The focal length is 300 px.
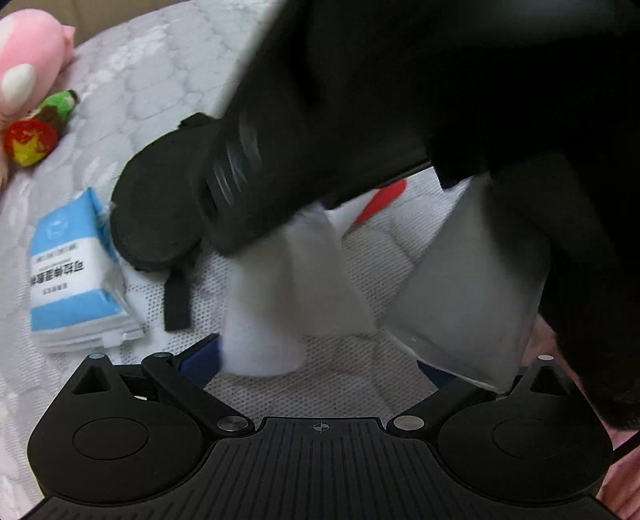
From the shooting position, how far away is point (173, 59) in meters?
0.290

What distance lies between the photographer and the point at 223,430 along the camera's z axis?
0.059 metres

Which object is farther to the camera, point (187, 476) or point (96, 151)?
point (96, 151)

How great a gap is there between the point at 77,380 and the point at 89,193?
156mm

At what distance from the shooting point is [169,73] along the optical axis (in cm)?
27.5

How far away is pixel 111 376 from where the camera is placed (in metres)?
0.069

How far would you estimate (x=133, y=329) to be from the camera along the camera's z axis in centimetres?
14.5

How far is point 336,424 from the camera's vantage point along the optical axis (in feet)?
0.205

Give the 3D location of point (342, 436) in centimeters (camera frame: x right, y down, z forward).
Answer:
(0.5, 3.7, 5.8)

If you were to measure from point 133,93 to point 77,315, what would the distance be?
0.922 ft

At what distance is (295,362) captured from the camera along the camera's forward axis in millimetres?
163

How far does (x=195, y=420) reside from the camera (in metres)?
0.063

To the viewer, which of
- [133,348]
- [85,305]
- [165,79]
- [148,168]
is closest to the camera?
[85,305]

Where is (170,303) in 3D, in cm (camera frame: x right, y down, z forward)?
(-9.4, 2.3, 16.8)

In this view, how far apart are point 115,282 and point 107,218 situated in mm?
53

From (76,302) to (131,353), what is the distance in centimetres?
5.0

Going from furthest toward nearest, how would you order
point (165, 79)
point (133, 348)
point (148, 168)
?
point (165, 79) > point (148, 168) > point (133, 348)

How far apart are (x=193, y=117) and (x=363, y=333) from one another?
0.222 metres

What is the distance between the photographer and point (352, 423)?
0.206ft

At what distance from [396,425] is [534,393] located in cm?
4.1

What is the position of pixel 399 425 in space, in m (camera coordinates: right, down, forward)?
(0.018, 0.037, 0.060)

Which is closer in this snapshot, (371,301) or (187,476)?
(187,476)

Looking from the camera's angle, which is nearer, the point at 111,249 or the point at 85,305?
the point at 85,305
